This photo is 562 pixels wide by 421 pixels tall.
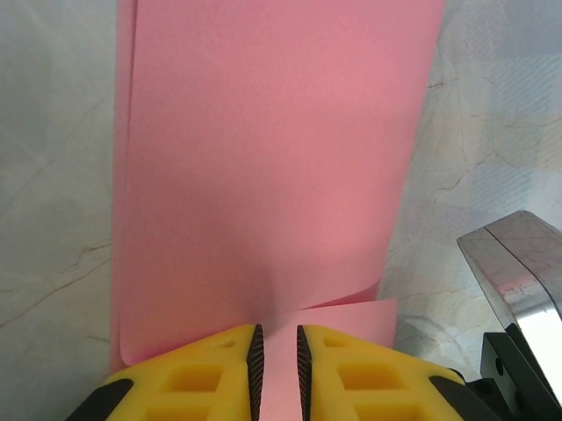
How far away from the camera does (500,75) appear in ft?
0.56

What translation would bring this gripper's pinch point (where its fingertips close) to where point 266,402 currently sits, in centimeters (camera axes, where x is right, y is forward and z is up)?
(-0.4, 1.0, -2.2)

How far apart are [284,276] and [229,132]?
4.2 cm

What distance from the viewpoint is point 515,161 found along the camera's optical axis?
8.83 inches

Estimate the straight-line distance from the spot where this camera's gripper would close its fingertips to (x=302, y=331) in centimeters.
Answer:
1.1

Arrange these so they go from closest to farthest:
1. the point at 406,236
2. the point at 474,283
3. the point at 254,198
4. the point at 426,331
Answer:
1. the point at 254,198
2. the point at 406,236
3. the point at 426,331
4. the point at 474,283

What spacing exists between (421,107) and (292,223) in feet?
0.24

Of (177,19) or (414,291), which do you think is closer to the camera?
(177,19)

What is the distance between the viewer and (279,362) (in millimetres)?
103

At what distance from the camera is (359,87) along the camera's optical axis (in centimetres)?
9.8

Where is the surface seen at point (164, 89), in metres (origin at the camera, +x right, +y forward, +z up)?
(-0.020, 0.062, 0.022)

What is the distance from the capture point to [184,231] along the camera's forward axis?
2.81 inches

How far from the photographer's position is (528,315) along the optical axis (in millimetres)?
82

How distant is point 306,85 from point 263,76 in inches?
0.53

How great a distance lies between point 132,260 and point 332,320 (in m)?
0.07

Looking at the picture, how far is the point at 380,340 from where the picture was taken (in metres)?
0.15

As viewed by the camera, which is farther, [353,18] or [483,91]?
[483,91]

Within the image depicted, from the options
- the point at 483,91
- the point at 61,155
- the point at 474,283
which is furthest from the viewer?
the point at 474,283

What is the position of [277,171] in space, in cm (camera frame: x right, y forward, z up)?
(0.0, 8.4, 1.0)

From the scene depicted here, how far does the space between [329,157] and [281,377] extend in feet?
0.22

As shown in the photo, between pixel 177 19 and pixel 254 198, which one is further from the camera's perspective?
pixel 254 198

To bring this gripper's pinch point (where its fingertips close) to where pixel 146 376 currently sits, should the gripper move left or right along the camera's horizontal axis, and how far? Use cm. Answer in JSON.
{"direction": "left", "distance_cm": 2.5}

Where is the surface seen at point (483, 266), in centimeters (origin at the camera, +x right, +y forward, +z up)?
(5.9, 9.7, -1.6)

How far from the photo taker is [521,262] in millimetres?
90

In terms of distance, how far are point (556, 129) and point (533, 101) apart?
8.9cm

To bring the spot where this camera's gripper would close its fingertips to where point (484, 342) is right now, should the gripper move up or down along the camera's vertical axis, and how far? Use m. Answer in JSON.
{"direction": "down", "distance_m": 0.021}

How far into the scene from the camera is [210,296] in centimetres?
8.0
